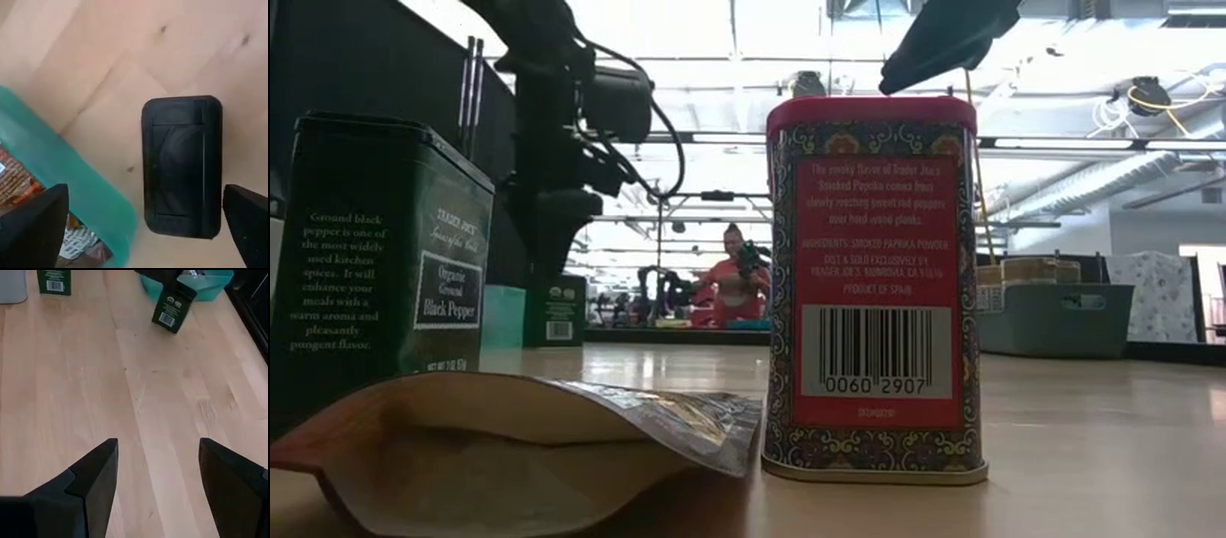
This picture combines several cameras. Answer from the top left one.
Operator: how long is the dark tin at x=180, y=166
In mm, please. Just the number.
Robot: 54
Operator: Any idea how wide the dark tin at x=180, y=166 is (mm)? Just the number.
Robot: 30
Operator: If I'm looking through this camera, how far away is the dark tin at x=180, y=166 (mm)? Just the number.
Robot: 103
